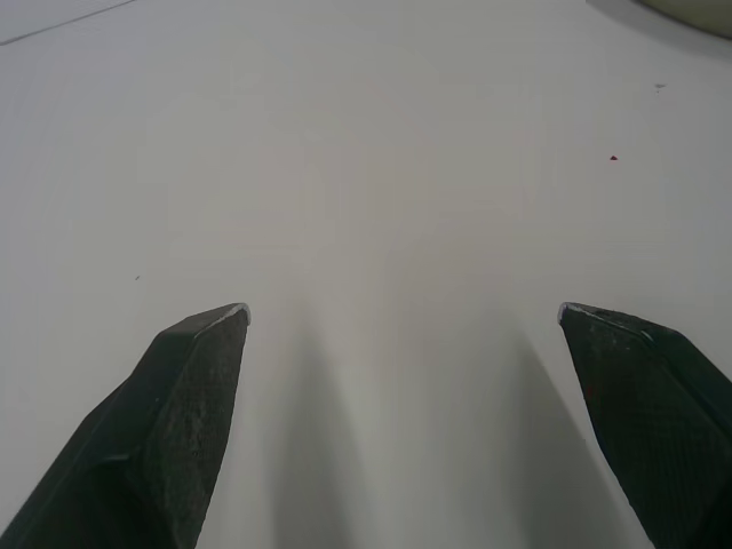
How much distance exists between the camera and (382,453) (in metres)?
0.11

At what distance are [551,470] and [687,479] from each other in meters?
0.04

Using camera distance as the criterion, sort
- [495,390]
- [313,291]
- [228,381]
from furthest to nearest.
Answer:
[313,291]
[495,390]
[228,381]

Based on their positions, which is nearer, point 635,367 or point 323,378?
point 635,367

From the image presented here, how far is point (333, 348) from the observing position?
12.3 centimetres

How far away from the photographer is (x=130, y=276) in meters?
0.15

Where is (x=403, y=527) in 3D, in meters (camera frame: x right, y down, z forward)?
(0.007, 0.055, 0.097)

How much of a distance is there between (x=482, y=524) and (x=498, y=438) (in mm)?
18

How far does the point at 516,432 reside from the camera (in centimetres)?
10.4

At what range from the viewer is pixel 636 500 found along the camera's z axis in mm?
73

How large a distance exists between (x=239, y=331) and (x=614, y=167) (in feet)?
0.39

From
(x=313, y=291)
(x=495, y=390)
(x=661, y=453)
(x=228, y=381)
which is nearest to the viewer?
(x=661, y=453)

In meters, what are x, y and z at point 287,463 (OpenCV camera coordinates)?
(-0.020, 0.046, 0.108)

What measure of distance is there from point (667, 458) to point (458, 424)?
0.05 metres

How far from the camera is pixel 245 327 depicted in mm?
103

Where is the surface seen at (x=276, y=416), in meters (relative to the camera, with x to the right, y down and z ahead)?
(-0.024, 0.037, 0.115)

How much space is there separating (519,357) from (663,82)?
0.11 meters

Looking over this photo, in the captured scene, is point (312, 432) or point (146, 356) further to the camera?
point (312, 432)

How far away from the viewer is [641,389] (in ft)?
0.23

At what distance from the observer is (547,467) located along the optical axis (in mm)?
98

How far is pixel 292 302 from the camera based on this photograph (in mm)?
132

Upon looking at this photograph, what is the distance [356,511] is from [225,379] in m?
0.04

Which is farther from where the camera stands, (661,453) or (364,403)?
(364,403)
